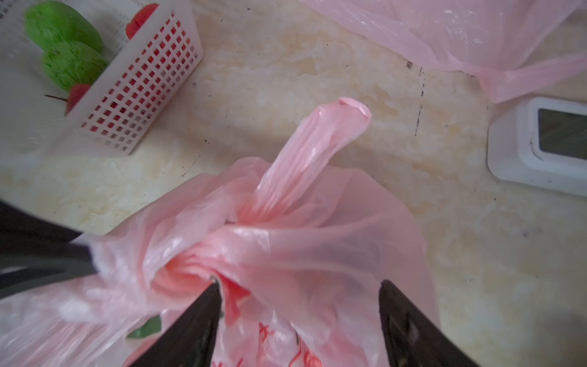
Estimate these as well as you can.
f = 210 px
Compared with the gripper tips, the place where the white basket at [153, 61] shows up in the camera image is higher.
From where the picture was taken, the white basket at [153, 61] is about 240mm away.
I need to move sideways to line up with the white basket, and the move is 165mm left.
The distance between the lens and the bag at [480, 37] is 249mm.
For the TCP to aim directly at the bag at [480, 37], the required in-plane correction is 224mm right and 124mm up.
